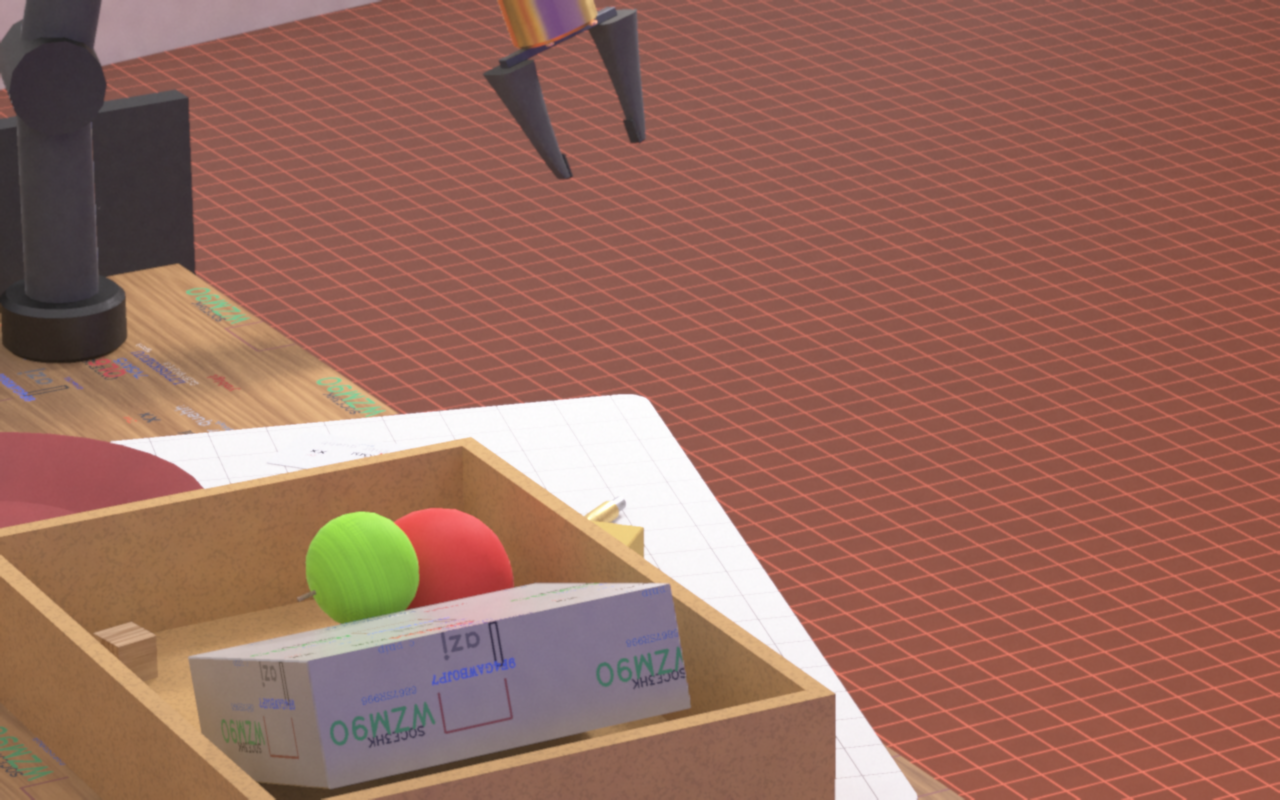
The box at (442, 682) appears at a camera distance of 261 cm.
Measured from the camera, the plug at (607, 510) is 304 cm away.
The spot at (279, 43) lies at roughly 609 cm from the camera.
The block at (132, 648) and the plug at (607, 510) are 33 cm apart.
